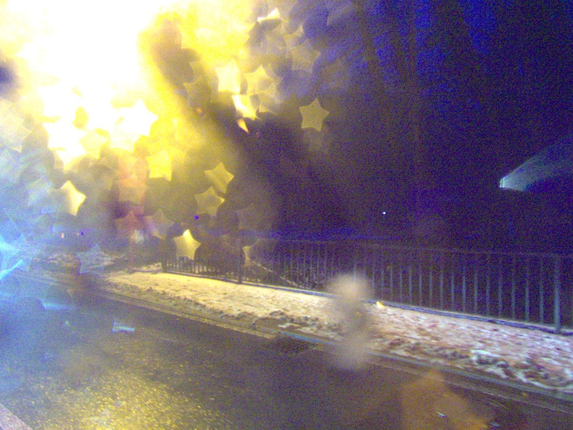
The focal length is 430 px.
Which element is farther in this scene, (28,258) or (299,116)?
(299,116)

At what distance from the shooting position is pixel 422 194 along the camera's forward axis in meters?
13.6

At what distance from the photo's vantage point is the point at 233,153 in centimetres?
1841

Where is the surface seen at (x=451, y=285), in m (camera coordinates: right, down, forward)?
(6.03, 2.50, 16.13)

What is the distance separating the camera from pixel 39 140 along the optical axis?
73033mm

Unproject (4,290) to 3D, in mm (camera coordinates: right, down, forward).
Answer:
(-5725, 1474, 8696)

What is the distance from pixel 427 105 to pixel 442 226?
5189 millimetres

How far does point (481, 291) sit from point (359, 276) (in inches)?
196

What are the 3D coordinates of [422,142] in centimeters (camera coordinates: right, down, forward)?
(422, -221, 1355)

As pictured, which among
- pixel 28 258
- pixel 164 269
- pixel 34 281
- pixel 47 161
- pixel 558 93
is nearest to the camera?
pixel 34 281

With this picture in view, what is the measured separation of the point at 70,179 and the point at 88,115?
65.2 meters

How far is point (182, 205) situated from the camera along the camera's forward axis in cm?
7050

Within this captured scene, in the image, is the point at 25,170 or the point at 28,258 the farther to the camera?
the point at 25,170

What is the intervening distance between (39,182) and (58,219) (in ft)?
28.9

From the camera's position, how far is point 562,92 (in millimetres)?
19266

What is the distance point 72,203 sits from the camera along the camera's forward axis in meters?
49.2

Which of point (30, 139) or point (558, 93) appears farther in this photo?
point (30, 139)

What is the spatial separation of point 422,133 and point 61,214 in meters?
47.5

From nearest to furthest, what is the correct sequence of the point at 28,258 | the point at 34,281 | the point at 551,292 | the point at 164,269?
the point at 34,281
the point at 164,269
the point at 28,258
the point at 551,292

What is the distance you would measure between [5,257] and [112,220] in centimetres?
3190

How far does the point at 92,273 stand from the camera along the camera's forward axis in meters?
11.3

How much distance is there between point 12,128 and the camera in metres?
72.5

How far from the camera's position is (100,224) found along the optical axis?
1782 inches
